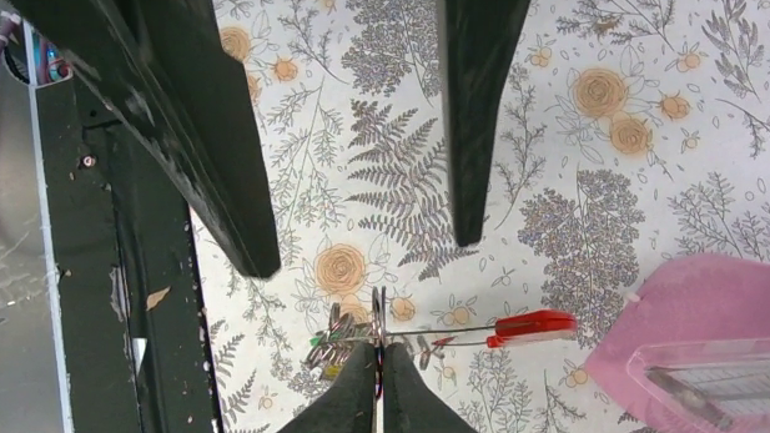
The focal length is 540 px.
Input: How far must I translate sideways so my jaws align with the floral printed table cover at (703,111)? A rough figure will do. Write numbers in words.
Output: right two hundred thirty-seven millimetres
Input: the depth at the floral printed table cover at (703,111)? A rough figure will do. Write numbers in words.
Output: three hundred ninety-six millimetres
